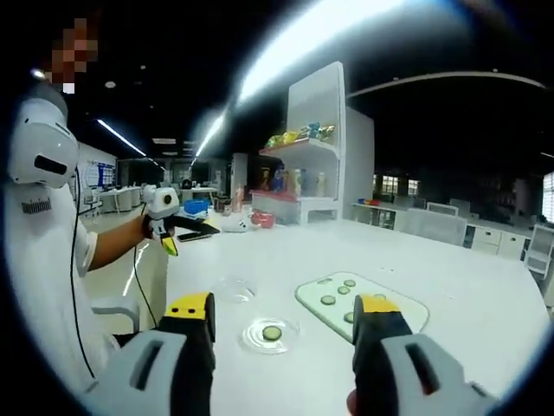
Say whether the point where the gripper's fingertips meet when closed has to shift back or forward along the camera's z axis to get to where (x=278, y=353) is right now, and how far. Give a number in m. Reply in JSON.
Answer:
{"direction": "forward", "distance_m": 0.083}

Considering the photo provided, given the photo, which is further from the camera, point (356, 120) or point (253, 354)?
point (356, 120)

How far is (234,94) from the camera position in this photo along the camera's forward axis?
2.960 m

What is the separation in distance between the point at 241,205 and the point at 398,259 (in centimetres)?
119.3

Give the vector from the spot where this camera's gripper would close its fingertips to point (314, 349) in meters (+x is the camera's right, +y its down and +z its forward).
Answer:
(0.032, 0.164, 0.091)

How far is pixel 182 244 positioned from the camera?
623 mm

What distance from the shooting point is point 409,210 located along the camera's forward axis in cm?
98.4

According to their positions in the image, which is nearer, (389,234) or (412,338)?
(412,338)

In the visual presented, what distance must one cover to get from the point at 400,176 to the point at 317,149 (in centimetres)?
306.4

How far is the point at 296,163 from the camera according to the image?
1.547 metres

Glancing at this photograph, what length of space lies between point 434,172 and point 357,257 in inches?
136.37

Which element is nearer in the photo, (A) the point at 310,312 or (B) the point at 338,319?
(B) the point at 338,319

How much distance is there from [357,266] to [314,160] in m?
1.012

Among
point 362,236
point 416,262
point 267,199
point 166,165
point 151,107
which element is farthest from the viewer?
point 166,165

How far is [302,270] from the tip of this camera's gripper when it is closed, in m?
0.399

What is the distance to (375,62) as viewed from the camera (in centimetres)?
181.1

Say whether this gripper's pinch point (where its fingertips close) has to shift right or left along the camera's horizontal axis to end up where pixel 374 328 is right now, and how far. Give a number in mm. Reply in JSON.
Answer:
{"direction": "right", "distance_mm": 29}

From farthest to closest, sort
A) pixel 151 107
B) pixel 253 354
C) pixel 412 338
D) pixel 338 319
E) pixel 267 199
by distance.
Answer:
pixel 151 107
pixel 267 199
pixel 338 319
pixel 253 354
pixel 412 338

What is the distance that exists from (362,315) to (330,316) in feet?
0.867

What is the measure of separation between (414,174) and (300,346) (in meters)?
3.923

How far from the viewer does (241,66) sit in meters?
2.124

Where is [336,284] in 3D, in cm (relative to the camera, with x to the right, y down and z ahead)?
(12.4, 19.0, 41.5)

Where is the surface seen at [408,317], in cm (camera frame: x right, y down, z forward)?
(24.3, 21.8, 25.5)

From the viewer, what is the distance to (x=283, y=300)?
35.8 centimetres

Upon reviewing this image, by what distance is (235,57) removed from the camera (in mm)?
1902

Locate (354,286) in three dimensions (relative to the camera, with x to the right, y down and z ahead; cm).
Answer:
(16.8, 19.3, 40.1)

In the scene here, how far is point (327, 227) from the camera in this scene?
1.056 metres
